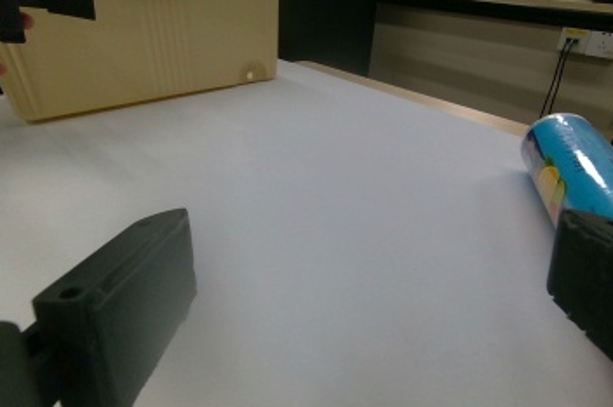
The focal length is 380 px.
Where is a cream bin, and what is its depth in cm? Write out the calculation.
Location: (141, 46)
Edges: (8, 66), (277, 17)
Apparent size = √((277 - 8)² + (66 - 17)²) = 273 px
Actual size ≈ 30.9 cm
Distance from the camera = focal length × actual size / apparent size = 380 × 30.9 / 273 = 43.0 cm
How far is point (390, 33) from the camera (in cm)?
171.6
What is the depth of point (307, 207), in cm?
28.6
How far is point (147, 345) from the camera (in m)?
0.071
